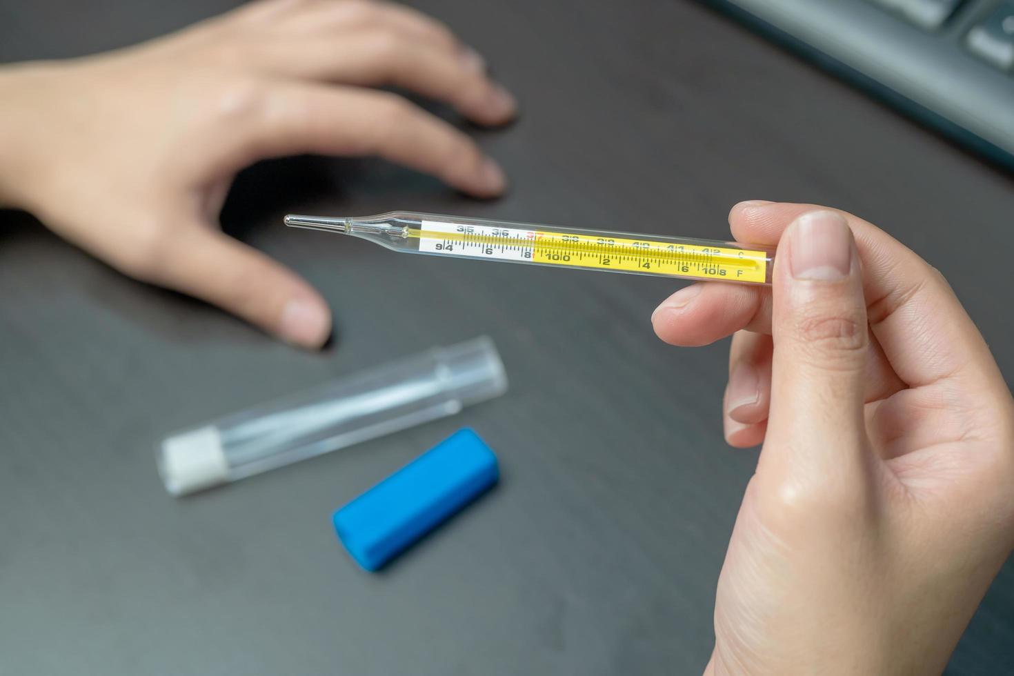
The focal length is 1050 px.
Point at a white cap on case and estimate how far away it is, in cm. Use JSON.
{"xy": [193, 461], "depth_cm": 24.4}
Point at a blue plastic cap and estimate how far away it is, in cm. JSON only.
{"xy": [414, 500], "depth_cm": 23.5}
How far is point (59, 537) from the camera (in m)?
0.24
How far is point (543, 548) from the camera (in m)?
0.24
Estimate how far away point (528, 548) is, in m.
0.24
